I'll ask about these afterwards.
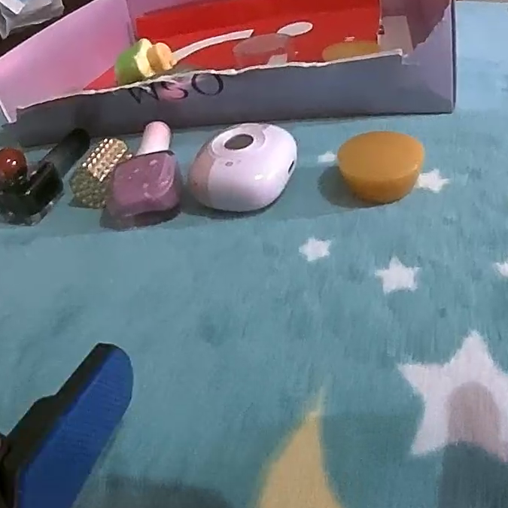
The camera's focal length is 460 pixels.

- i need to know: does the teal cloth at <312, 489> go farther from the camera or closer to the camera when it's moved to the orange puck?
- Farther
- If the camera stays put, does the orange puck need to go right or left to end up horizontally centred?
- Left
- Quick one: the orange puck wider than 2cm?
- Yes
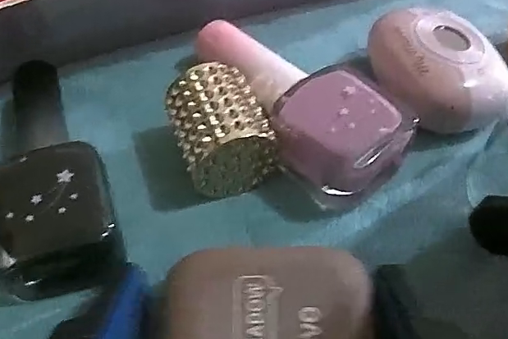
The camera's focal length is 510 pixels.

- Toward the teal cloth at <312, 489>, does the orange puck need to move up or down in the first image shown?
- Down
